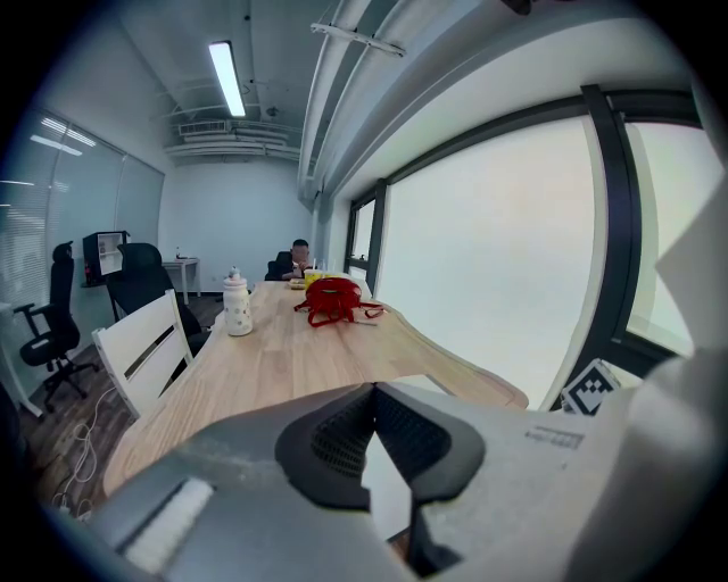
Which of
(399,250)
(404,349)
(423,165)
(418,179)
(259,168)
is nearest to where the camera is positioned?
(404,349)

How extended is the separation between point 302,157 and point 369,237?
117.8 centimetres

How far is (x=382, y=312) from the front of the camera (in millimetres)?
810

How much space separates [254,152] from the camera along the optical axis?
2.16 m

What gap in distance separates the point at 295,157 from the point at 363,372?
3.60 meters

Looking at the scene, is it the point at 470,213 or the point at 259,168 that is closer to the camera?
the point at 470,213

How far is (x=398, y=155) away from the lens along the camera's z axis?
3.386 ft

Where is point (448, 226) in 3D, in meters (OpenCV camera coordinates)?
(0.480, -0.397, 0.930)

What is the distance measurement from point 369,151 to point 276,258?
4.643 ft

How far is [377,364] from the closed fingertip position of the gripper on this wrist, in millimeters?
325

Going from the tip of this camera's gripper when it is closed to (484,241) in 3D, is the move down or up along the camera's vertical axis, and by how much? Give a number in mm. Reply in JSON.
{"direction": "up", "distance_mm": 307}

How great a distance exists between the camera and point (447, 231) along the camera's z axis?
943 millimetres

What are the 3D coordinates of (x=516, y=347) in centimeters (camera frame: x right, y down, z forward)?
(63.2, 23.0, 57.7)

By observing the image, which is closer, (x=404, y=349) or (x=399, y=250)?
(x=404, y=349)

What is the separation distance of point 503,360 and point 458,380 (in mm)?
484

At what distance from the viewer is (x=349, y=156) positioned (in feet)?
4.67

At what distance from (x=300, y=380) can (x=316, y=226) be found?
2862 millimetres

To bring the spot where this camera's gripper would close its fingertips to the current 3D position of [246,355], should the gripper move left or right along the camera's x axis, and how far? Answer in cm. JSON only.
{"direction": "left", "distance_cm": 30.7}

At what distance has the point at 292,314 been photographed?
656 millimetres

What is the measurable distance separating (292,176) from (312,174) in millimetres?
1102

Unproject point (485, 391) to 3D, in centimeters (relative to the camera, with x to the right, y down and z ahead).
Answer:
(26.9, 22.7, 31.8)

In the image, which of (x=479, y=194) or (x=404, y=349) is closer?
(x=404, y=349)

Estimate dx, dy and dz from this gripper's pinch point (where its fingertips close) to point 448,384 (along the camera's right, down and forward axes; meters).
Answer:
(0.178, 0.157, 0.237)

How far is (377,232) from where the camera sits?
162.7 cm

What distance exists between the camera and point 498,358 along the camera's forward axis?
65.1cm

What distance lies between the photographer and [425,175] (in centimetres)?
106.7

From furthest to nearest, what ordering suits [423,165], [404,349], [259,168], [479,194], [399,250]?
[259,168] > [399,250] > [423,165] > [479,194] > [404,349]
